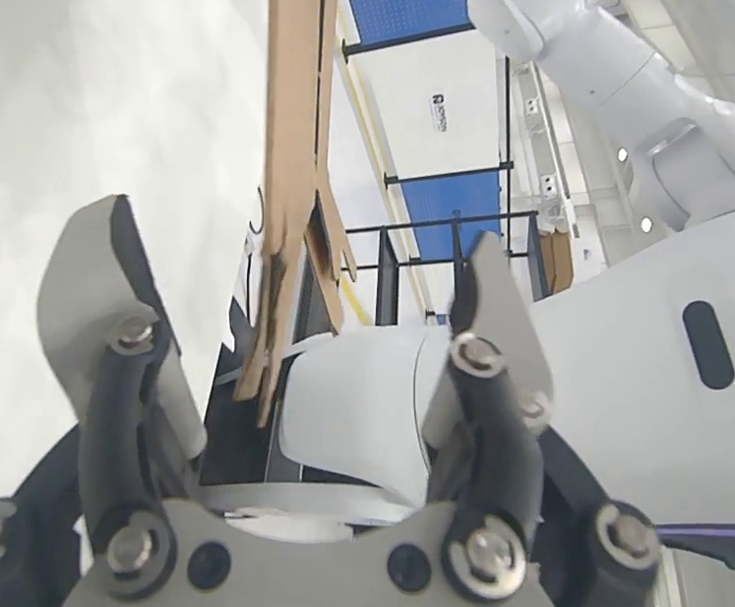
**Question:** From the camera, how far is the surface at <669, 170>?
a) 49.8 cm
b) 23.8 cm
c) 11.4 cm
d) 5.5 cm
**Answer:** a)

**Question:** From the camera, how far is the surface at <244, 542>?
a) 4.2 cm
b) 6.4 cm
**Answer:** b)

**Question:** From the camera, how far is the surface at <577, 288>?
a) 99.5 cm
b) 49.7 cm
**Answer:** b)

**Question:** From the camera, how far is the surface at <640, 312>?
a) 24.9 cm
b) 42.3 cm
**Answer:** b)

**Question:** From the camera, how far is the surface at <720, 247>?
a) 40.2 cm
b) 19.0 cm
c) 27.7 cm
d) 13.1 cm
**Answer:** a)

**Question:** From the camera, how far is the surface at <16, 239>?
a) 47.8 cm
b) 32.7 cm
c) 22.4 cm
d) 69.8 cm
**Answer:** c)

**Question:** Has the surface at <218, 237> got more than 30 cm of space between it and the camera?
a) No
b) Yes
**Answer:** b)

